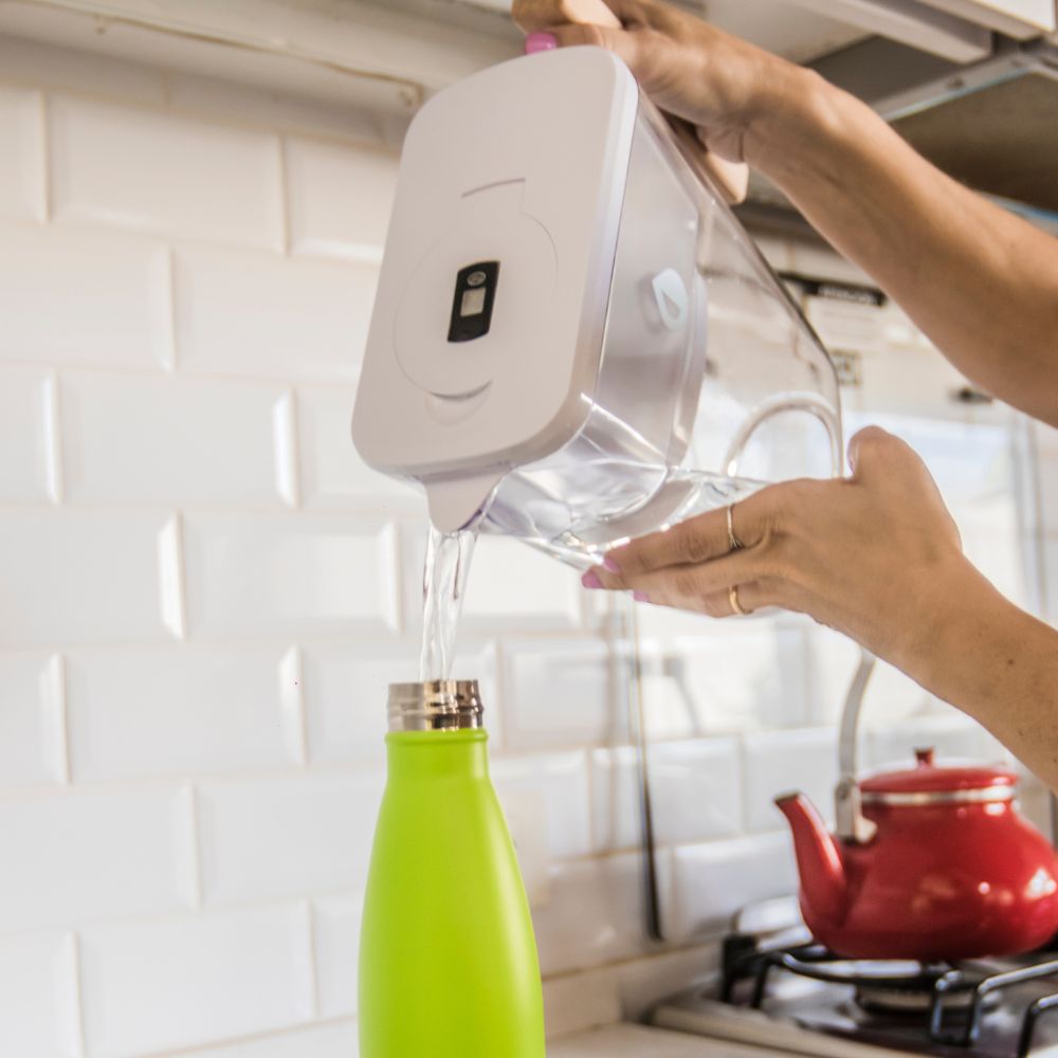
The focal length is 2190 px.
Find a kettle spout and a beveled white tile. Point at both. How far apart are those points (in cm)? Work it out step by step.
Kettle spout: at (816, 861), depth ≈ 143.4 cm
Beveled white tile: at (181, 711), depth ≈ 132.4 cm
Gap in the image plane ≈ 41.3 cm
Depth gap = 143.4 - 132.4 = 11.0 cm
Total distance = √(gap in the image plane² + depth gap²) = √(41.3² + 11.0²) = 42.7 cm
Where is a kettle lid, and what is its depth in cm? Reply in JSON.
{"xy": [937, 778], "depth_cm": 145.0}
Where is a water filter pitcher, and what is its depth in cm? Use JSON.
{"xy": [577, 322], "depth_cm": 99.7}
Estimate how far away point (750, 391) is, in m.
1.149
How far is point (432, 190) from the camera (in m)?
1.070
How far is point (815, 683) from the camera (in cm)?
169.5
